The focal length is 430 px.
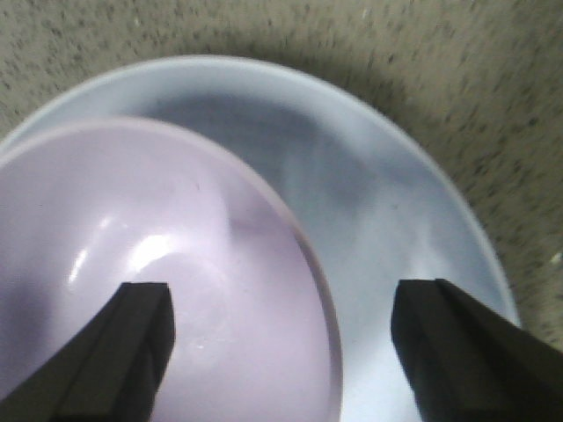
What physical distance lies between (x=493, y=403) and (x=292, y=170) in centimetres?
11.1

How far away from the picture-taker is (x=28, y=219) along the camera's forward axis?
149 millimetres

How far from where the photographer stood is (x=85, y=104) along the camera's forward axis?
0.170 meters

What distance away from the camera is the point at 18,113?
21.0cm

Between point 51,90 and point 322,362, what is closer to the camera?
point 322,362

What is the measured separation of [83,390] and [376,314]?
10.8 centimetres

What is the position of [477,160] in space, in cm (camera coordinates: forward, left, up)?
(16.7, -7.3, 1.4)

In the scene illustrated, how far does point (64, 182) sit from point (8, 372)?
0.068 metres

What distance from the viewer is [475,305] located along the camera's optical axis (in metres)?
0.094

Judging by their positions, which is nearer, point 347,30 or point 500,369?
point 500,369

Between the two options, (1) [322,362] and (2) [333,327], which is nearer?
(2) [333,327]

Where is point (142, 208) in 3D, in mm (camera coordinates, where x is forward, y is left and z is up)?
(165, 53, -4)

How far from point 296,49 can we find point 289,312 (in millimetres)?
108

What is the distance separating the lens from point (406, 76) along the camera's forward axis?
0.175m

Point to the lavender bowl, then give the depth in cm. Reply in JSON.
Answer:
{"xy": [133, 263], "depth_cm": 17.3}

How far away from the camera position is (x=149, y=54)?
199mm

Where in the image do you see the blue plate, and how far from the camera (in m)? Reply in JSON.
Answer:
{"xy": [395, 229], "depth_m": 0.154}

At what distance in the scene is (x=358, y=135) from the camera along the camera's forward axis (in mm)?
151

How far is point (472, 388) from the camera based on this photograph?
0.239 feet
